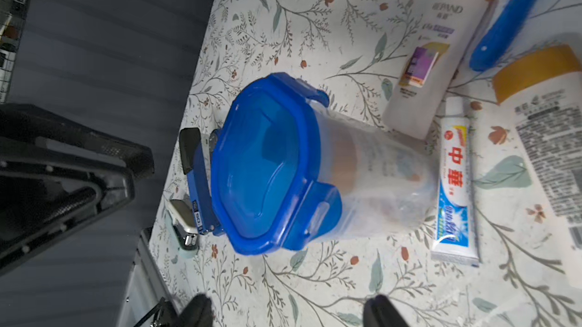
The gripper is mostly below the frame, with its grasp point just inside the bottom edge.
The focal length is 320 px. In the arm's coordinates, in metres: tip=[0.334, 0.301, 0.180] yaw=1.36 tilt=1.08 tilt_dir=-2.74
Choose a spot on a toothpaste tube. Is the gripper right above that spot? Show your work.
Toothpaste tube: at (455, 187)
Spot straight below the gripper: (487, 283)
Error right in the image ~ -0.005 m
Error up in the image ~ 0.056 m
Image right, in the arm's axes = (cos(yaw), sin(yaw)) = (cos(1.36), sin(1.36)) = (0.209, 0.978)
Image up, in the arm's axes = (-sin(yaw), cos(yaw)) = (-0.978, 0.209)
Move = error right * image right + error up * image up = -0.005 * (0.209, 0.978) + 0.056 * (-0.978, 0.209) = (-0.056, 0.007) m
Goal = tip + move = (0.334, 0.301) + (-0.056, 0.007) = (0.278, 0.308) m
Distance to move = sqrt((-0.056)**2 + 0.007**2) = 0.056 m
Lined up (within 0.02 m)? 0.056 >= 0.02, so no
